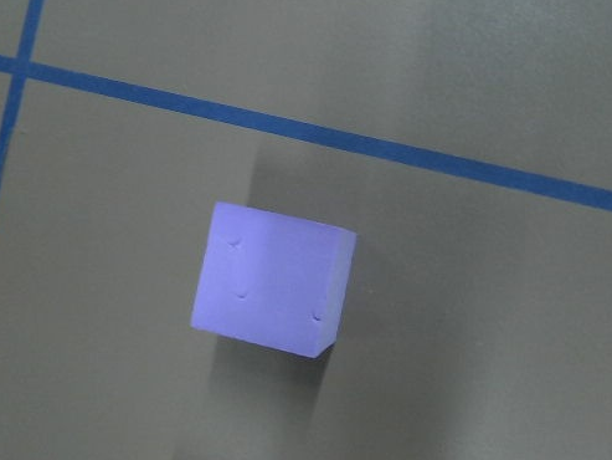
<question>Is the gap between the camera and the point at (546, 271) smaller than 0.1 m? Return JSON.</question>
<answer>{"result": false}</answer>
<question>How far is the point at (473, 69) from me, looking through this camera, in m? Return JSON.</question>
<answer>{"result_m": 0.306}</answer>
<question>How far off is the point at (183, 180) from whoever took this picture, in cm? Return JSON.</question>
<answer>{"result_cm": 33.7}</answer>
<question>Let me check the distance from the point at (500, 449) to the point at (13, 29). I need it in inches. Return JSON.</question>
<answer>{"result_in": 14.9}</answer>
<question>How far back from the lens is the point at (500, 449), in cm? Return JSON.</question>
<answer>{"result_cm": 29.4}</answer>
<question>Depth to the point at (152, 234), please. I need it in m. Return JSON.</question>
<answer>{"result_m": 0.340}</answer>
